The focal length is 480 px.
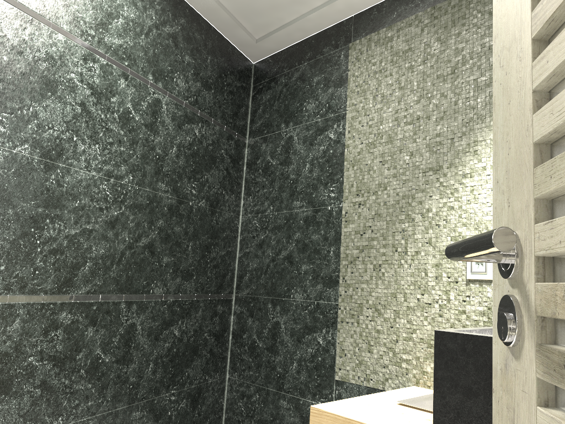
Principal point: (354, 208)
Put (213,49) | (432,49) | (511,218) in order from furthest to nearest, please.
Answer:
(213,49)
(432,49)
(511,218)

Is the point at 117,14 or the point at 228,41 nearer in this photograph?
the point at 117,14

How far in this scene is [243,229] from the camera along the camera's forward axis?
3.42m

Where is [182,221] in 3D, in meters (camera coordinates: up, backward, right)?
(-0.08, -2.83, -1.01)

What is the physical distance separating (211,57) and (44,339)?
6.31 ft

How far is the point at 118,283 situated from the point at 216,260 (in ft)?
2.75

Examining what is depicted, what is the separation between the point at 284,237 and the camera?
3.08 m

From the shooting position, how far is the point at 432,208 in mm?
2318

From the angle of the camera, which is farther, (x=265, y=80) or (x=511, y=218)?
(x=265, y=80)

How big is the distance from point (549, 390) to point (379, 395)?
62.9 inches

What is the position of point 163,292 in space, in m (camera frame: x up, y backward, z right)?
(-0.47, -2.67, -1.06)

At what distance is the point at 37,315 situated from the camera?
195cm

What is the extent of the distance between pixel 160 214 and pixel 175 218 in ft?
0.42

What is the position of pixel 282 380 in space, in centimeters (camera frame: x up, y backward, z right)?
(-103, -289, -43)

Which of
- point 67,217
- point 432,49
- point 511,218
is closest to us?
point 511,218

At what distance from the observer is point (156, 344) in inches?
103

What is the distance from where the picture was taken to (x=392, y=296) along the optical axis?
7.89ft

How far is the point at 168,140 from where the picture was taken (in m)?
2.72

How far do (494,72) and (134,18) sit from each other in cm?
233

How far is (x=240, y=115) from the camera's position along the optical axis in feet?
11.4

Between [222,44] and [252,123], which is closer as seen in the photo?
[222,44]

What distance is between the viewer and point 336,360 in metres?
2.61

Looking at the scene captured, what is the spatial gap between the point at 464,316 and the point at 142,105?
6.33 feet
